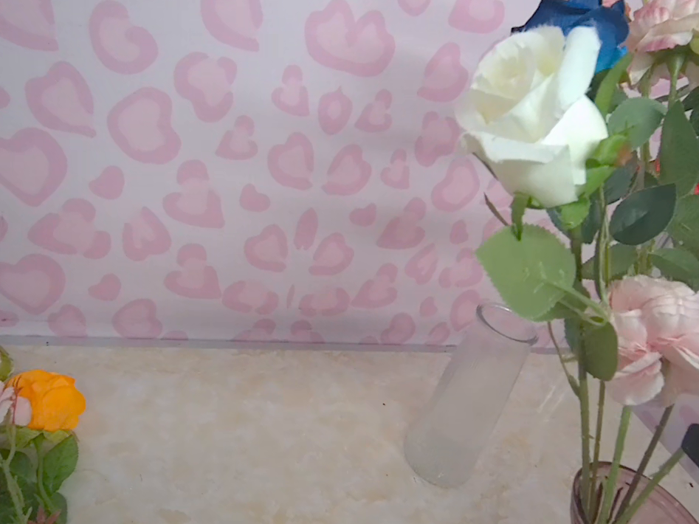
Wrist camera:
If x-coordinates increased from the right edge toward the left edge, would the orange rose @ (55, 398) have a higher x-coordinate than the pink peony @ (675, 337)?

yes

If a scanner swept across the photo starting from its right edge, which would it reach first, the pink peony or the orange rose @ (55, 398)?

the pink peony

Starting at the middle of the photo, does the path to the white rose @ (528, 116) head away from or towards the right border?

towards

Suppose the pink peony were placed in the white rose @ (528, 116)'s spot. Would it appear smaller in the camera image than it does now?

no

